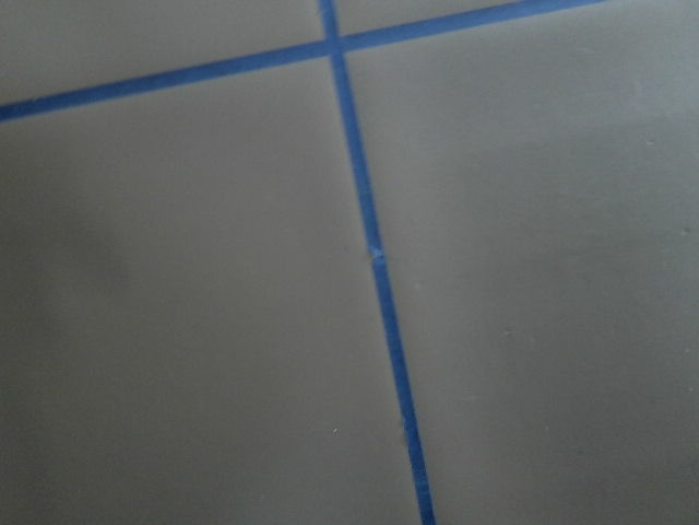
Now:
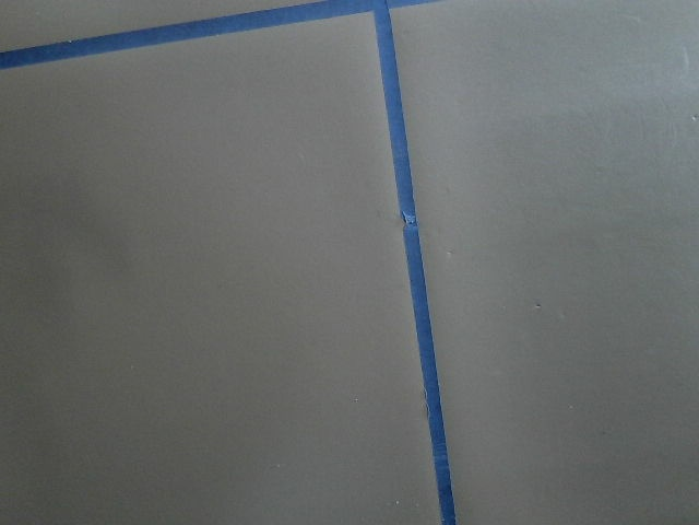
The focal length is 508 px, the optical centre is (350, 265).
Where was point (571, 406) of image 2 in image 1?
[546, 427]
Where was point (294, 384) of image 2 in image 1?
[273, 419]
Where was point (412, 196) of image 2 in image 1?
[378, 231]
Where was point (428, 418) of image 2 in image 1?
[406, 446]
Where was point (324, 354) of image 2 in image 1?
[301, 389]
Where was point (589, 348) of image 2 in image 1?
[560, 370]
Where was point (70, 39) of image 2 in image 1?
[37, 98]
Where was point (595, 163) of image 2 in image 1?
[555, 190]
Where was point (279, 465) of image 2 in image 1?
[262, 498]
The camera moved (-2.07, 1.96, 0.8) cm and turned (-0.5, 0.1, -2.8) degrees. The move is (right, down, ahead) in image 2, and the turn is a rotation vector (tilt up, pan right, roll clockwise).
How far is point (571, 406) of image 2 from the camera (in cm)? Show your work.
In image 1: (546, 427)
Lens distortion: small
With the camera's turn undone = (546, 427) rotated by (0.5, -0.1, 2.8) degrees = (536, 431)
Disparity in x = 536 - 571 = -35 px
Pixels from centre = 536 - 350 = 186 px
Depth = (focal length · move right - pixels from centre · move ahead) / disparity = (508 · (-2.07) - 186 · 0.8) / (-35) = (-1051.56 - 148.8) / (-35) = -1200.36 / (-35) = 34.3 cm
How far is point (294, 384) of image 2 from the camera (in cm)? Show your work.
In image 1: (273, 419)
Lens distortion: small
With the camera's turn undone = (273, 419) rotated by (0.5, -0.1, 2.8) degrees = (265, 410)
Disparity in x = 265 - 294 = -29 px
Pixels from centre = 265 - 350 = -85 px
Depth = (focal length · move right - pixels from centre · move ahead) / disparity = (508 · (-2.07) - (-85) · 0.8) / (-29) = (-1051.56 - (-68)) / (-29) = -983.56 / (-29) = 33.9 cm
